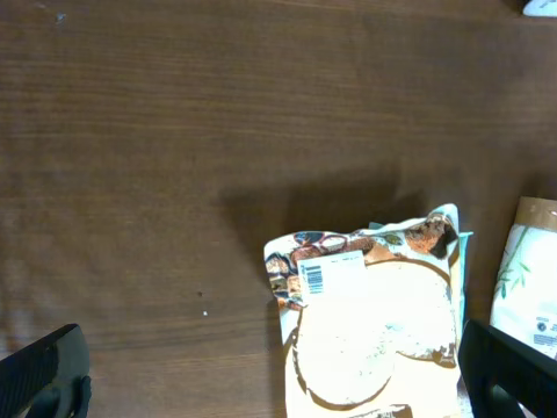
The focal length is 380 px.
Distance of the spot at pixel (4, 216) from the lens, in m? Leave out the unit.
0.27
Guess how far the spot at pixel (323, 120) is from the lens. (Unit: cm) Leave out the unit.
31
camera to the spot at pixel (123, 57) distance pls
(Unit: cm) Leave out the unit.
28
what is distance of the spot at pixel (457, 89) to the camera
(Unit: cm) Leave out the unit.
33
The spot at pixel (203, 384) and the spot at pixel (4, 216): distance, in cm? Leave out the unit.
20
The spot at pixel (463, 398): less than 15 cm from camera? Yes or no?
No.
